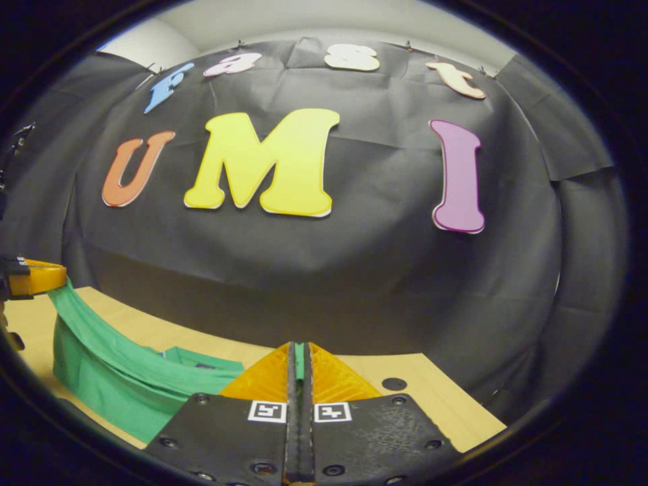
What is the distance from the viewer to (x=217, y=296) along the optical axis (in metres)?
0.42

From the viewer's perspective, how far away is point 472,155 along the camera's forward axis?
38.3 centimetres

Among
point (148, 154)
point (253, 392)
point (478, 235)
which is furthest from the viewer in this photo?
point (148, 154)

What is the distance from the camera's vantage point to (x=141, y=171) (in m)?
0.44

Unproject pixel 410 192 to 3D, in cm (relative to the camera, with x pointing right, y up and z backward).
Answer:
(18.0, 11.7, -40.9)

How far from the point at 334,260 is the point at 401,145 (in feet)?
1.11

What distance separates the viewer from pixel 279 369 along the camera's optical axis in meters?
0.09

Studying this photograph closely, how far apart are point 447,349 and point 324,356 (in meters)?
0.51

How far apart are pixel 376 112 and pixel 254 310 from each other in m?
0.63

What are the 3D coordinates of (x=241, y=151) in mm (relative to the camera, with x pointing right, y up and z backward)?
(-187, 247, -441)

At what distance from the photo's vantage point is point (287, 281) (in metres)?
0.42

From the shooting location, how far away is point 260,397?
0.07m

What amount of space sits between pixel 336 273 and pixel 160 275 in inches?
16.53

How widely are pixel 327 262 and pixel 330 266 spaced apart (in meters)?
0.01

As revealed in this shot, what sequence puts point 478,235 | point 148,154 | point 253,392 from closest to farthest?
point 253,392 → point 478,235 → point 148,154

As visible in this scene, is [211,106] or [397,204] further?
[211,106]

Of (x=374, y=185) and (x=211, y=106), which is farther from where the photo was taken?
(x=211, y=106)

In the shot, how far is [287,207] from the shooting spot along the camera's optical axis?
42.3cm

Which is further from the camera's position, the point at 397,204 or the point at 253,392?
the point at 397,204

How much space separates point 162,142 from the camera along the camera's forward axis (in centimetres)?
45.8

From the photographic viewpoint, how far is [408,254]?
0.41 meters

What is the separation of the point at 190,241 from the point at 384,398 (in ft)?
1.58

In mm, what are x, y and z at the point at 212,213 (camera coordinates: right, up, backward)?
(-240, 75, -423)
